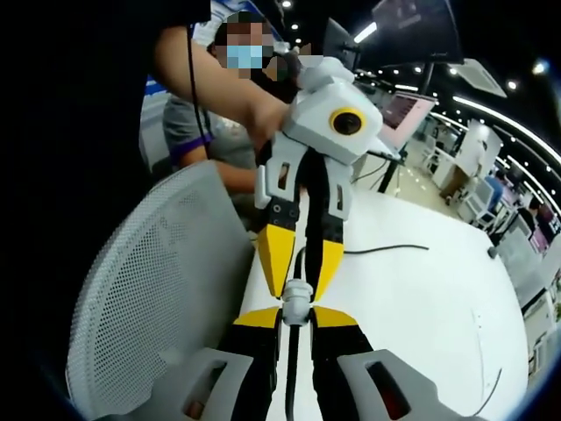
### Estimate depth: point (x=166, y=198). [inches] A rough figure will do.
8

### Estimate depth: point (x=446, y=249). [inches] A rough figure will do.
17

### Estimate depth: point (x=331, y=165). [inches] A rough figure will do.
7

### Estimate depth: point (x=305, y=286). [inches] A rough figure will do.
5

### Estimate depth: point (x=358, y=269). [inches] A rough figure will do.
13

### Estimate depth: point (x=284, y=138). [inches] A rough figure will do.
6

